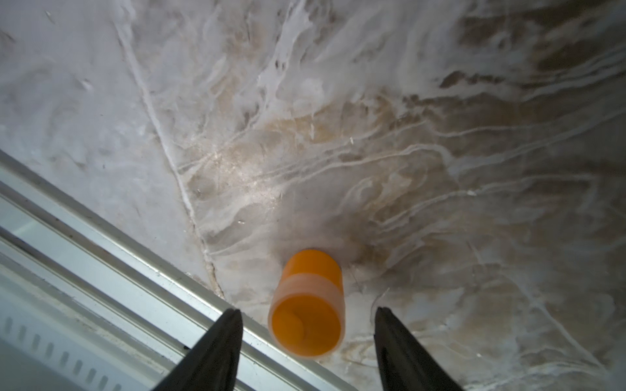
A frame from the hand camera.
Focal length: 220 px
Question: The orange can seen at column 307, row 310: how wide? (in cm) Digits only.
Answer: 3

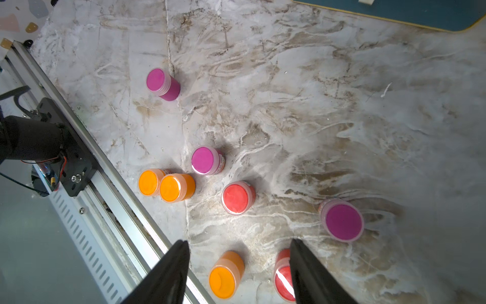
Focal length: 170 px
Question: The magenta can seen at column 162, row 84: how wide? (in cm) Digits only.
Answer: 3

